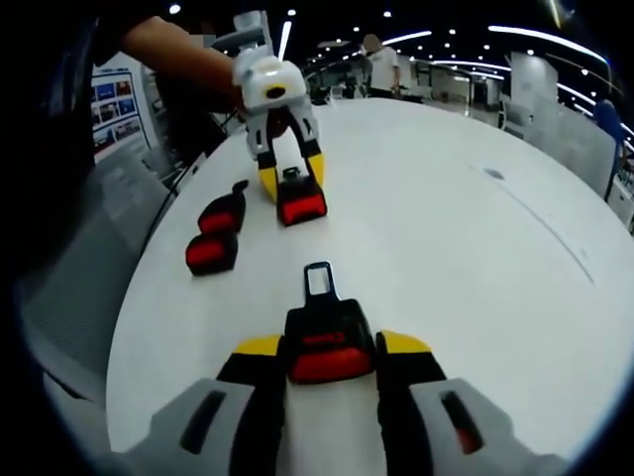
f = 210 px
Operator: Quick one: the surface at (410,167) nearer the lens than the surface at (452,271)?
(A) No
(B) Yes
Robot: (A)
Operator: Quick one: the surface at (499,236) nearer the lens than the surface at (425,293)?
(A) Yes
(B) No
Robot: (B)
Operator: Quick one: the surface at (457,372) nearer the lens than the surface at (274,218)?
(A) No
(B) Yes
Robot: (B)
